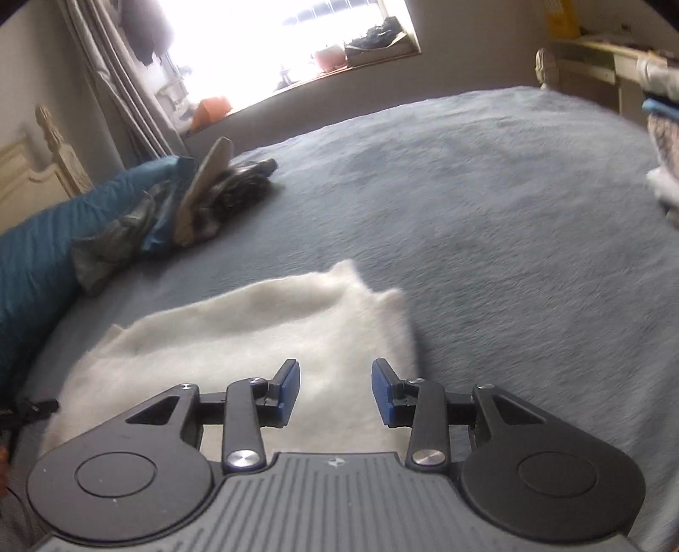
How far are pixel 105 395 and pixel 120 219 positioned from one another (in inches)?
21.54

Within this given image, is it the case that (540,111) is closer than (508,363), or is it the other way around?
(508,363)

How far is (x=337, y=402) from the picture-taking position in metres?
0.191

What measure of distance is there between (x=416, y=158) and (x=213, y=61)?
233.0cm

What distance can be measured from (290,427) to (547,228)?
30.4 cm

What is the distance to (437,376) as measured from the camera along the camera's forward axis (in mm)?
213

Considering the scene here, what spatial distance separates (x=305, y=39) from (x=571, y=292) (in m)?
2.372

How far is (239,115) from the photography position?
1.522 m

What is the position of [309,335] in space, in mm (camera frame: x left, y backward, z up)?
(22, -251, -35)

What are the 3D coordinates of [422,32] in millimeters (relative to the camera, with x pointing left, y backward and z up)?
(-416, -1119, 1264)

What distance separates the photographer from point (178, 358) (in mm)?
287

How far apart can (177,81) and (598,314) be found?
108.79 inches

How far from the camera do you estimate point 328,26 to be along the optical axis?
163.7 centimetres

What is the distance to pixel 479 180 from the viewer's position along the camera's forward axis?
1.243 feet

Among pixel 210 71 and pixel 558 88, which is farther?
pixel 210 71

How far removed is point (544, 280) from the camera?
233 millimetres

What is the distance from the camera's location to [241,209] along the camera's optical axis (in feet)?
1.917

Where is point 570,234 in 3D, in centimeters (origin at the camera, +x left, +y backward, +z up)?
(-23.7, -25.5, 5.8)

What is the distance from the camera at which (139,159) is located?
139.6 cm

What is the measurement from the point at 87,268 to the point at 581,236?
37.66 inches

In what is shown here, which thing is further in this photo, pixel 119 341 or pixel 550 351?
pixel 119 341

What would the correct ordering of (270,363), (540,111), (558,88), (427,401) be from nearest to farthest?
1. (427,401)
2. (270,363)
3. (540,111)
4. (558,88)

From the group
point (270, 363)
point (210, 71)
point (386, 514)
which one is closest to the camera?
point (386, 514)
